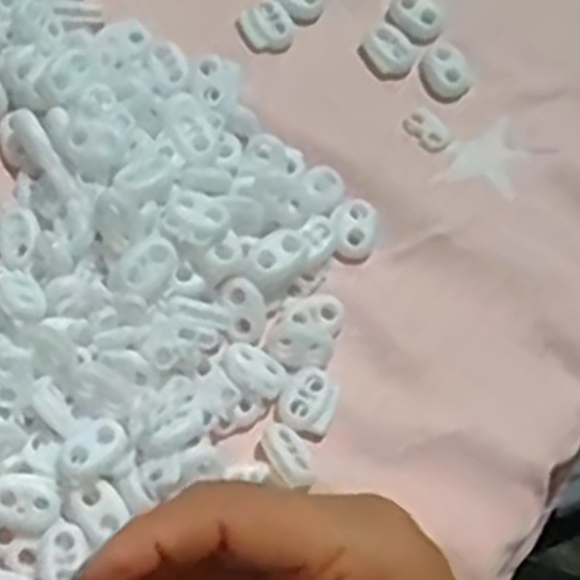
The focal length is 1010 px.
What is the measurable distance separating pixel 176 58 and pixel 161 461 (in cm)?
15.2

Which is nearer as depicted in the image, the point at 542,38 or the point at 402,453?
the point at 402,453

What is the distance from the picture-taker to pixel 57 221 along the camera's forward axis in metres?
0.34

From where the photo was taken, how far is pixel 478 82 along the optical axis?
40.0 centimetres

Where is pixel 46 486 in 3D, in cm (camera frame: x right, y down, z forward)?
(-7.4, 6.0, 30.0)

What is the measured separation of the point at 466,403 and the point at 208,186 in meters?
0.11

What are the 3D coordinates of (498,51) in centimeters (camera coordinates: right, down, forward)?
(7.9, -9.1, 40.8)

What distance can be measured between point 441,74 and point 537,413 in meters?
0.13

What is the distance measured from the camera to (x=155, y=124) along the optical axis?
35.5 cm

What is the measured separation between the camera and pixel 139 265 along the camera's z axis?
0.32 meters

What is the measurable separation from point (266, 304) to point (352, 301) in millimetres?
32

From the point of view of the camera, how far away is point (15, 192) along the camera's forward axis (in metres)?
0.35

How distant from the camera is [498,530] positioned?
0.34 m

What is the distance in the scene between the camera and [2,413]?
1.016 ft

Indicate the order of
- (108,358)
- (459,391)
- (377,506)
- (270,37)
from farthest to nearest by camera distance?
(270,37) → (459,391) → (108,358) → (377,506)

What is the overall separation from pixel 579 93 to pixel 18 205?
0.704ft

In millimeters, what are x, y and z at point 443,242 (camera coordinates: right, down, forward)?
(53, -17, 371)

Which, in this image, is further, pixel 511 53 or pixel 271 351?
pixel 511 53

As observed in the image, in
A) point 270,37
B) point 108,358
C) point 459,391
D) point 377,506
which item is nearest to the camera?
point 377,506

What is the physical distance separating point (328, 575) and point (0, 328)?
5.28 inches

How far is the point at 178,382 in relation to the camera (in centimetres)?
32.1

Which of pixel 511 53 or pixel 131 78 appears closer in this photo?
pixel 131 78

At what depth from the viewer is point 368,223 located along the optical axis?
0.36 m
